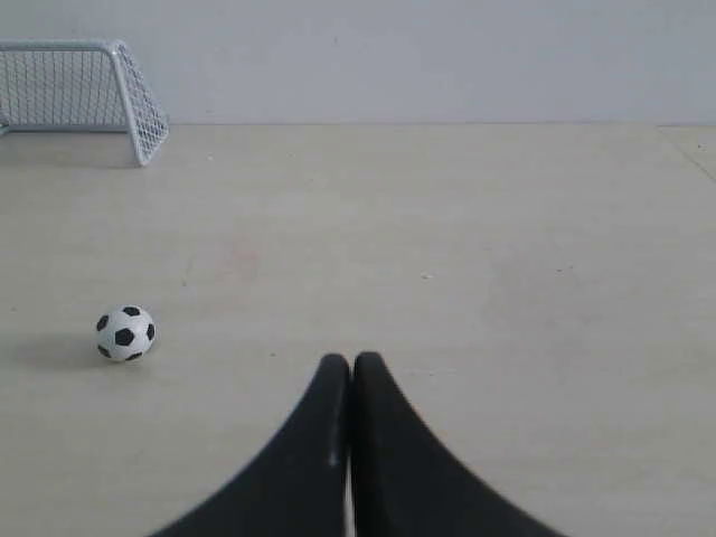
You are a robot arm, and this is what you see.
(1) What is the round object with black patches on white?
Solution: It is a soccer ball.
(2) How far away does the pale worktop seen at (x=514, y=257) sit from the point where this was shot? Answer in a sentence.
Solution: I'd estimate 17.5 inches.
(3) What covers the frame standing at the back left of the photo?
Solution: It is covered with a fine mesh of crisscrossing lines, like a net.
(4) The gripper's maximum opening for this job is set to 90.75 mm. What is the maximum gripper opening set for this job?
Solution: The maximum gripper opening is 90.75 mm.
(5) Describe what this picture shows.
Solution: A pale, flat surface holds a small soccer ball and a white netted goal, with dark gripper fingers reaching in from the bottom edge.
